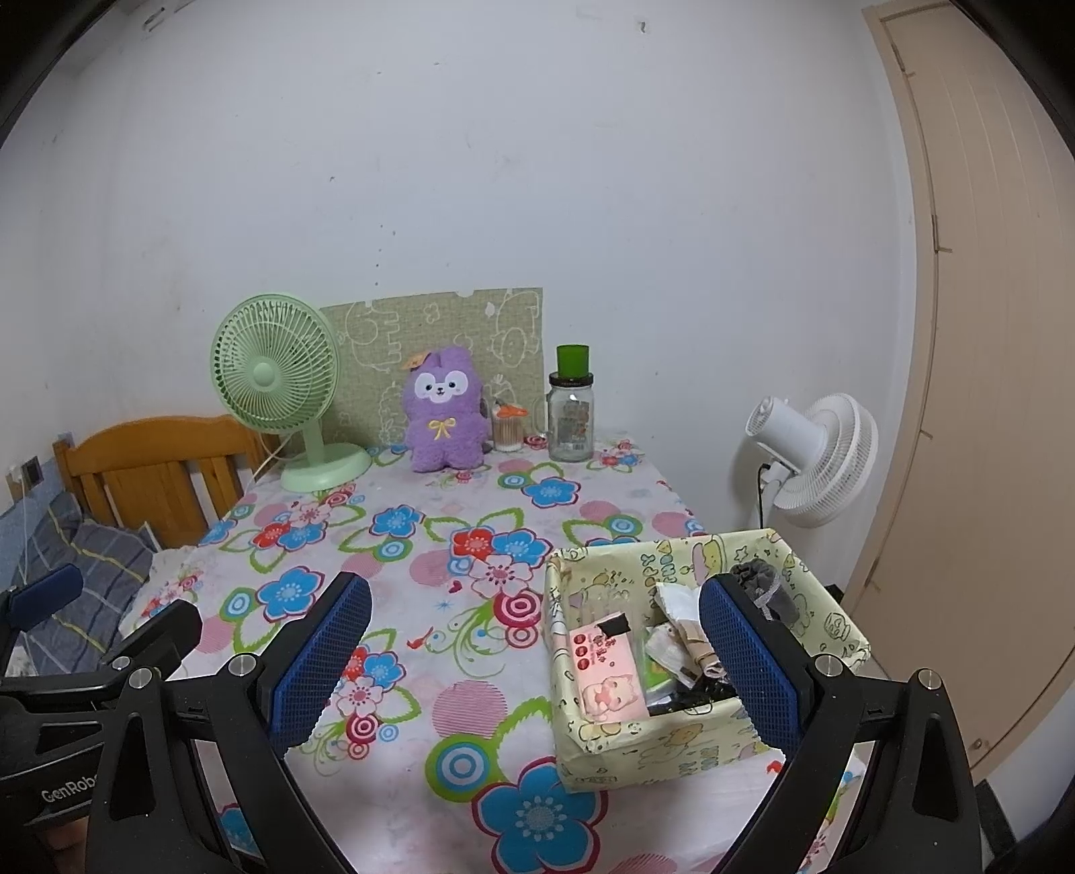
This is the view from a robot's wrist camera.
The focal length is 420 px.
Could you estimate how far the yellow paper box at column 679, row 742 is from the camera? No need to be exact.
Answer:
18 cm
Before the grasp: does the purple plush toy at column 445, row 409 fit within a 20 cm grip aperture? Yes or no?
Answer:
yes
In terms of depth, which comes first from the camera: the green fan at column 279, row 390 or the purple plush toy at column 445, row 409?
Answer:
the green fan
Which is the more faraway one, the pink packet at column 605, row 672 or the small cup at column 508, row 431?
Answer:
the small cup
